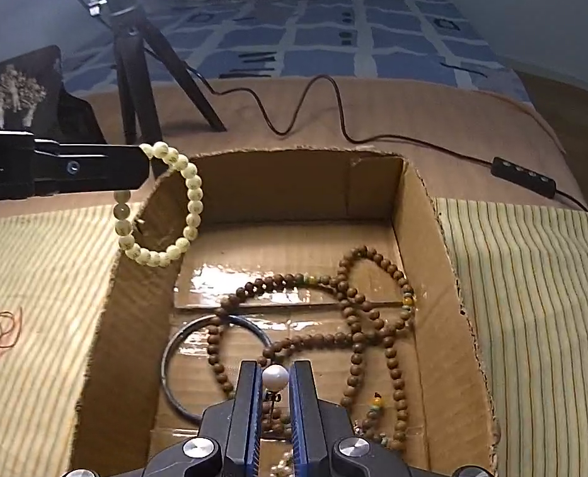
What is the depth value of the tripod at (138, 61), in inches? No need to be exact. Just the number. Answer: 12
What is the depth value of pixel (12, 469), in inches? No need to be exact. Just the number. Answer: 7
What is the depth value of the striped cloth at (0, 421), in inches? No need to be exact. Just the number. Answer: 8
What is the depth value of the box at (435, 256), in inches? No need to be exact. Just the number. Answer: 8
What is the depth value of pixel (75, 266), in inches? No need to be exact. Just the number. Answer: 11
